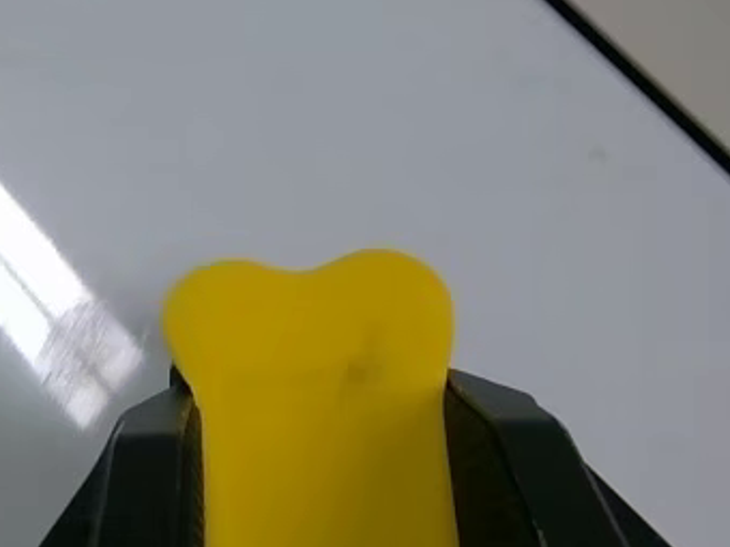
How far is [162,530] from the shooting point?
0.209 feet

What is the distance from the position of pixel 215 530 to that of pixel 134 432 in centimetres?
1.4

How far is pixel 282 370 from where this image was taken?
0.095 meters

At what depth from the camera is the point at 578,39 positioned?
164 millimetres

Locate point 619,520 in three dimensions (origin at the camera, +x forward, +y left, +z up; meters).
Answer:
(0.071, -0.020, -0.020)

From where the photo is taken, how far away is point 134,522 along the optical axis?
6.5 cm

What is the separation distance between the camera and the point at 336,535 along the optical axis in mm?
85

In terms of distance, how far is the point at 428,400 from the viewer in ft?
0.313

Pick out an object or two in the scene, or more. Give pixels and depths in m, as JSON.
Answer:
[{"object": "eraser", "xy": [329, 507], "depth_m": 0.086}]

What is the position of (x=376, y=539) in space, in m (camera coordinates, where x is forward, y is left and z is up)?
(0.085, -0.001, -0.027)

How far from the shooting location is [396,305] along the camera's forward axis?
0.333 feet

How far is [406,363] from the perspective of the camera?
0.097 m

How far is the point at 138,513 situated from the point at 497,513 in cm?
3.1
